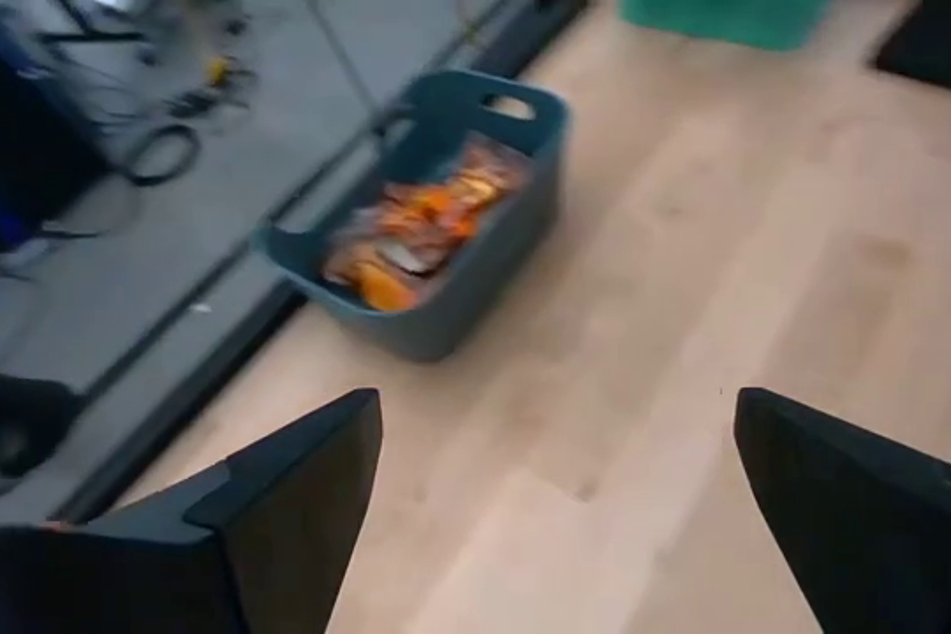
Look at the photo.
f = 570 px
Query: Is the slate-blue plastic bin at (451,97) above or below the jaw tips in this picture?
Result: above
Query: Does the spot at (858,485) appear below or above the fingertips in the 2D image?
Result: below
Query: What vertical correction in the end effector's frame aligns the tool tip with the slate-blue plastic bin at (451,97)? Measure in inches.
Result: 2.7 inches up
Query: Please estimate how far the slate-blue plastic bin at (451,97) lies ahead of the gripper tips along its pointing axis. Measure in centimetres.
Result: approx. 37.1 centimetres
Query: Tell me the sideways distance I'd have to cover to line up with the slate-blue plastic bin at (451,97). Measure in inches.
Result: 1.9 inches left
